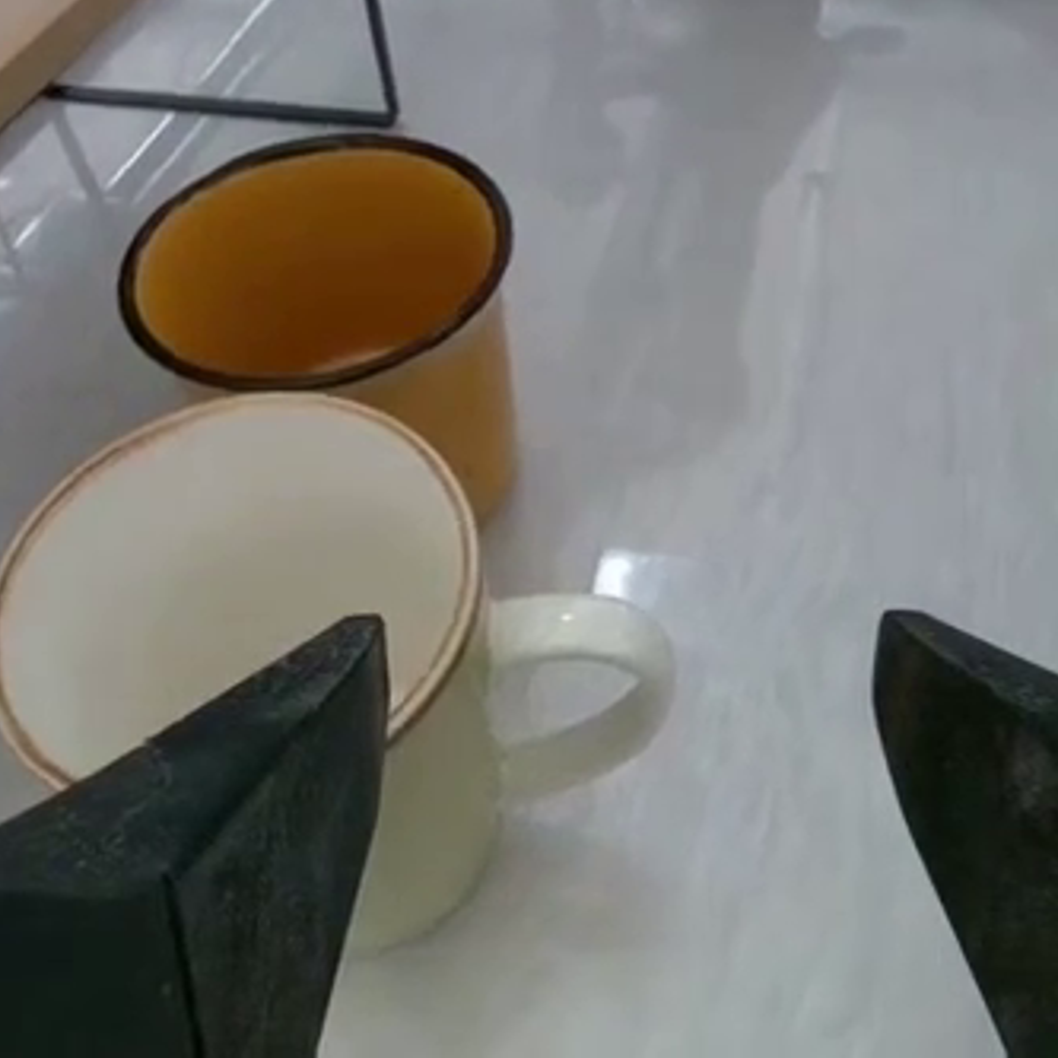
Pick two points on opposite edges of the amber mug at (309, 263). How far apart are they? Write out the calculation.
Real size ~ 11.4 cm
Opposite edges: (172, 199), (509, 356)
Size in pixels = sqrt((509 - 172)**2 + (356 - 199)**2) = 372 px
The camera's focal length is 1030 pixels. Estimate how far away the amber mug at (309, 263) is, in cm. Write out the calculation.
Distance = focal length * real size / size in pixels = 1030 * 11.4 / 372 = 31.6 cm
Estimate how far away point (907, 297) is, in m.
0.412
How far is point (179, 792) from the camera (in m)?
0.068
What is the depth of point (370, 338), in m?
0.371
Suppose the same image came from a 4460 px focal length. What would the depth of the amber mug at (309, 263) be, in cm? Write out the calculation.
Distance = focal length * real size / size in pixels = 4460 * 11.4 / 372 = 136.7 cm
